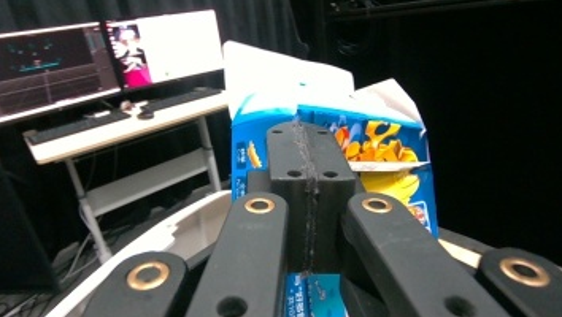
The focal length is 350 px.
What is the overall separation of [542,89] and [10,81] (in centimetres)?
203.2

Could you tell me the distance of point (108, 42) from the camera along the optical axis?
68.97 inches

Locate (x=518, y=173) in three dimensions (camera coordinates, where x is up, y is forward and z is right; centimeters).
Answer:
(-4.9, 111.9, 76.4)

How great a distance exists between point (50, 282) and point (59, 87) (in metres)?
0.91

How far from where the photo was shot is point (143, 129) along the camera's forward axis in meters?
1.50

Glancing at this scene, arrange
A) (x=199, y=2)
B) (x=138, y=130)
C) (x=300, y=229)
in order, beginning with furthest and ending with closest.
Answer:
1. (x=199, y=2)
2. (x=138, y=130)
3. (x=300, y=229)

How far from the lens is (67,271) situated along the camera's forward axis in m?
1.77

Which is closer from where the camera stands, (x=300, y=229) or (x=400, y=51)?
(x=300, y=229)

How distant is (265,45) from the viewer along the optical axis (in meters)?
2.58

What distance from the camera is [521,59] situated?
3.358 ft

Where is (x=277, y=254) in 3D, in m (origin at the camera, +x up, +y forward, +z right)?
(-0.018, 0.063, -0.001)

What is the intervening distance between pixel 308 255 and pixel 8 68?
75.07 inches

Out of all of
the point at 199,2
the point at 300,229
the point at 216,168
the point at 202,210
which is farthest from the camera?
the point at 216,168

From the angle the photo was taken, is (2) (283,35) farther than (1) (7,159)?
Yes

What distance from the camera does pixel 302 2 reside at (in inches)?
56.70

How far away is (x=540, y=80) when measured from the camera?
100.0 cm

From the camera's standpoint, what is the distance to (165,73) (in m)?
1.98

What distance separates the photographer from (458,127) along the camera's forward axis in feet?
4.05

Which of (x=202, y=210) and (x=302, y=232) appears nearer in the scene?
(x=302, y=232)

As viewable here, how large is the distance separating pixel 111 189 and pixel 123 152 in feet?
0.88

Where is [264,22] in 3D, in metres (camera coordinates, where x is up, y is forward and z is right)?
(0.998, 2.538, -0.124)

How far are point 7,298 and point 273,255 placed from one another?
2137mm

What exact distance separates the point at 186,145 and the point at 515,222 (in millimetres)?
1848
